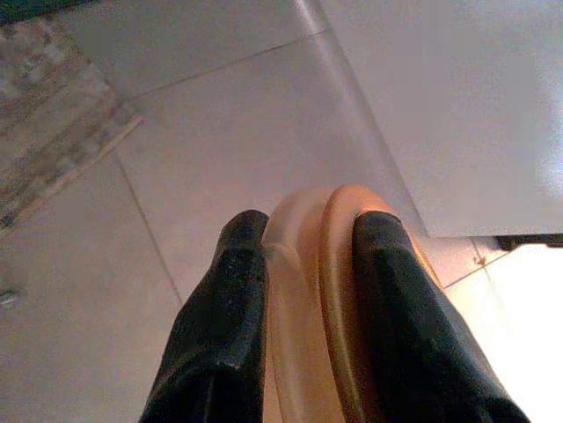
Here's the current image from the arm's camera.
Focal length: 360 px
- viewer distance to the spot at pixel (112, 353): 26 in
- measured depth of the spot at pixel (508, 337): 32 in
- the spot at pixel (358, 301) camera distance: 3 in
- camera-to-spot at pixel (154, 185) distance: 28 in
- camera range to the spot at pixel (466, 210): 26 in
